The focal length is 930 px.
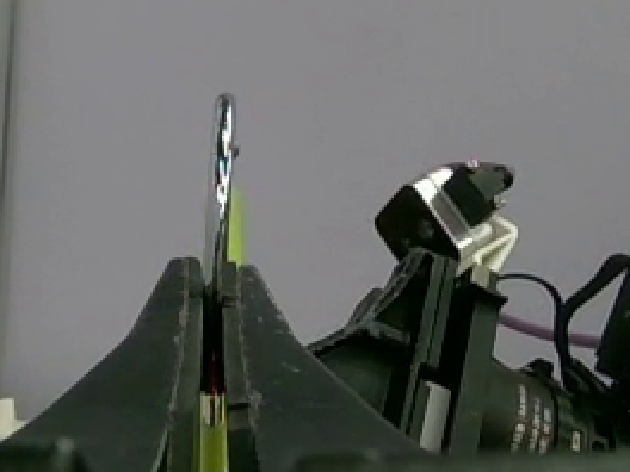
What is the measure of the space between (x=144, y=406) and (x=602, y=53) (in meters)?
0.764

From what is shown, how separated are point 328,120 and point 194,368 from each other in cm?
79.3

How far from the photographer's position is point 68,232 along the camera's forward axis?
101.4 centimetres

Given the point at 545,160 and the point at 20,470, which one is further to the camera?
the point at 545,160

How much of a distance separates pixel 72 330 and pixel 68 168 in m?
0.183

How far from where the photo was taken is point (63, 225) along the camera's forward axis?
1013mm

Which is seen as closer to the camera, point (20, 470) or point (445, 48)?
point (20, 470)

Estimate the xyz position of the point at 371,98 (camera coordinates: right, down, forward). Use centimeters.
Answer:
(5.1, -12.8, 86.5)

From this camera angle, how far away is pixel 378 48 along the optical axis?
85.5cm

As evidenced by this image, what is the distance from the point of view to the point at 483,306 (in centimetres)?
34.6

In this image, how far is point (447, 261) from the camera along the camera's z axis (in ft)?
1.170

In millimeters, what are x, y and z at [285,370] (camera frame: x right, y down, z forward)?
(-3, 14, 99)

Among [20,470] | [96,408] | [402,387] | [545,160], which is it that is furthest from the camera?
[545,160]

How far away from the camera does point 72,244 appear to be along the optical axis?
101.4 cm

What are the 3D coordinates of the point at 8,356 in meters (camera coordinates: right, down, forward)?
(-0.358, 0.140, 1.070)

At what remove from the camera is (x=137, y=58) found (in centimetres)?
94.7

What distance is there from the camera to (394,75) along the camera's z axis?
0.854m

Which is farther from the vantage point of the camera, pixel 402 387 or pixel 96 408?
pixel 402 387

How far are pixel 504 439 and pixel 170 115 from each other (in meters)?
0.673

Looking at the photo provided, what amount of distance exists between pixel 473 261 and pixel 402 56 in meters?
0.500

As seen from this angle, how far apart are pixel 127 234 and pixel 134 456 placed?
0.931m

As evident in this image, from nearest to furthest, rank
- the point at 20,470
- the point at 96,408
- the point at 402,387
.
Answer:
the point at 20,470 → the point at 96,408 → the point at 402,387

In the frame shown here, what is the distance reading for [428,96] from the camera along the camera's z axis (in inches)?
33.33
